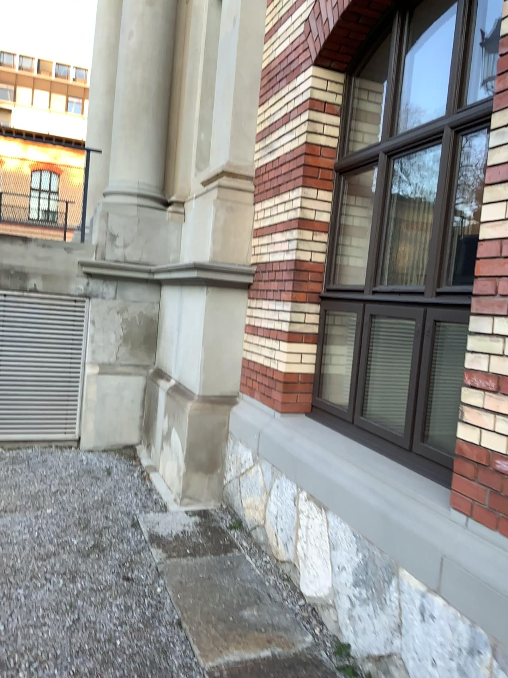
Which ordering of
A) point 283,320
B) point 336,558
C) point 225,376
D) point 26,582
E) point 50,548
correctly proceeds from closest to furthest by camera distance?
point 336,558 → point 26,582 → point 50,548 → point 283,320 → point 225,376

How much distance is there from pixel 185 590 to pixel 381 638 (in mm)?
1166

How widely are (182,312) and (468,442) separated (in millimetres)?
3077

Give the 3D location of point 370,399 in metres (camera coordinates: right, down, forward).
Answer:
(0.79, 0.46, 3.79)

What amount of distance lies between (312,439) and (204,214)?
2.35 metres

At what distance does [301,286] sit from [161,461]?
207 cm

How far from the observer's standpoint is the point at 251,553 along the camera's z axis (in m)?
3.59

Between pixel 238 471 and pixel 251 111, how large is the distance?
9.25ft

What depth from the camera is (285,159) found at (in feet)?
13.4

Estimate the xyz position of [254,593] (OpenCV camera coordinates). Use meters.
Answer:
(0.01, 1.45, 3.13)

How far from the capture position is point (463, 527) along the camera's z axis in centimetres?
215

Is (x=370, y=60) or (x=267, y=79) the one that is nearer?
(x=370, y=60)

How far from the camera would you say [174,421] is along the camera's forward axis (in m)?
4.70

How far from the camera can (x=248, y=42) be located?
452 centimetres

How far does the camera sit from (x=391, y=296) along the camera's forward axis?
10.2 ft

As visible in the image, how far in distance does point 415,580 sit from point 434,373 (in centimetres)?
102

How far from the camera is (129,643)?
2.65 meters

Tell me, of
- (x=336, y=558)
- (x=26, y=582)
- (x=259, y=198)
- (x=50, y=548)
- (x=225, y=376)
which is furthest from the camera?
(x=225, y=376)

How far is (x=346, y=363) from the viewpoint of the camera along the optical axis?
13.2ft

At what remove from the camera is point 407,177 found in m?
4.30

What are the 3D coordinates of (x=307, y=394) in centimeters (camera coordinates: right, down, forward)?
(37, 44, 391)

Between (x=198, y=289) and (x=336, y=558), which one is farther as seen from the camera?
(x=198, y=289)
